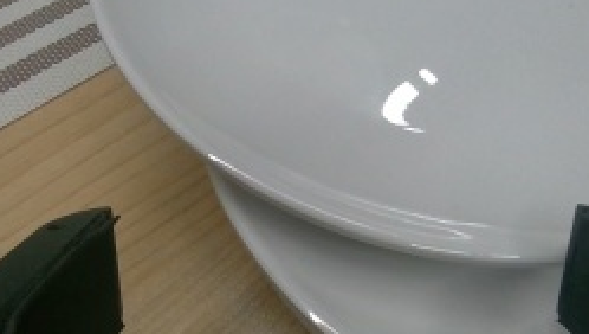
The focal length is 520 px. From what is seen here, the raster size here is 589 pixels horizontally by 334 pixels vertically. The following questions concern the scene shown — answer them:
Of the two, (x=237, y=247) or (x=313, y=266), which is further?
(x=237, y=247)

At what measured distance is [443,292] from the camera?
88mm

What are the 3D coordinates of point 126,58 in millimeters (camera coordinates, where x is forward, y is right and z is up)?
(105, -34, 22)

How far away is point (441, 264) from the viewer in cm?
9.0

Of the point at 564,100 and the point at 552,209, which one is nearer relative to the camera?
the point at 552,209

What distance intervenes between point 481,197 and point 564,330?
0.031 meters

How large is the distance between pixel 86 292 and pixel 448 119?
0.313 ft

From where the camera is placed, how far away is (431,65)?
14.5 cm

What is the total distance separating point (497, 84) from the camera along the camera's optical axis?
5.56 inches

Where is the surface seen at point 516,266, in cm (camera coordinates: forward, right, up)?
(9.0, 3.9, -1.8)

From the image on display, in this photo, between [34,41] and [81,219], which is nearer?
[81,219]

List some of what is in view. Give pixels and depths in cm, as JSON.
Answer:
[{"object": "top plate", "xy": [445, 60], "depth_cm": 14.7}]

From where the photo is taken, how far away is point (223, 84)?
11.9 cm

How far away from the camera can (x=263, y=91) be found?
4.86 inches

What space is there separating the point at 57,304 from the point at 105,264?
0.043ft

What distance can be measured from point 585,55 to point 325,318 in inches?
4.71

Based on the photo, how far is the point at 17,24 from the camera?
19.3 cm

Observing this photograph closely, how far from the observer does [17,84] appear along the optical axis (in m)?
0.174
